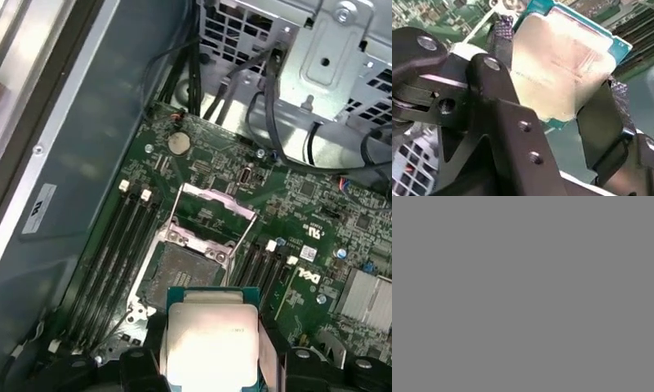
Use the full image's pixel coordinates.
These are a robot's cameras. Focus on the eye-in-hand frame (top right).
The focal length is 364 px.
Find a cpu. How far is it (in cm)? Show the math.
Position in the image: (562, 66)
Edge pixels: (512, 37), (597, 89)
Size in pixels = √((597 - 512)² + (89 - 37)²) = 100 px
Real size ≈ 4.0 cm
Distance = focal length × real size / size in pixels = 364 × 4.0 / 100 = 14.6 cm
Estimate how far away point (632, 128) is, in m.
0.128
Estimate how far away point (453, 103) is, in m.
0.111
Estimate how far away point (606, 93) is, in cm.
14.7
